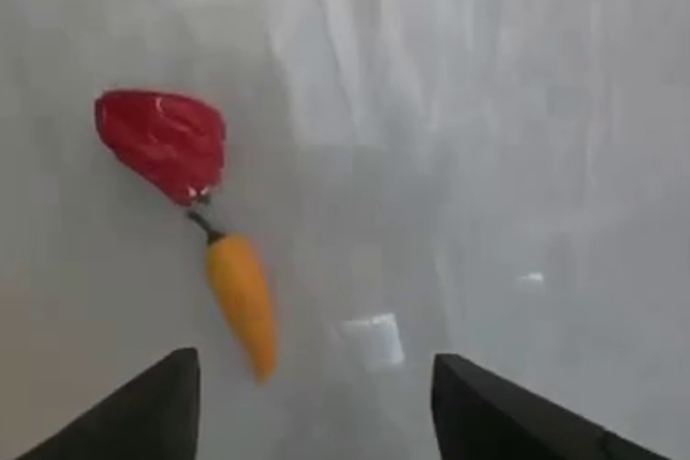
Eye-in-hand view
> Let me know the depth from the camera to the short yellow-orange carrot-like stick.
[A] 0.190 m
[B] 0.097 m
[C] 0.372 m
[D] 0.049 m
[A] 0.190 m
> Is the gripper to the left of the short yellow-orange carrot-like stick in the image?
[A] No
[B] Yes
[A] No
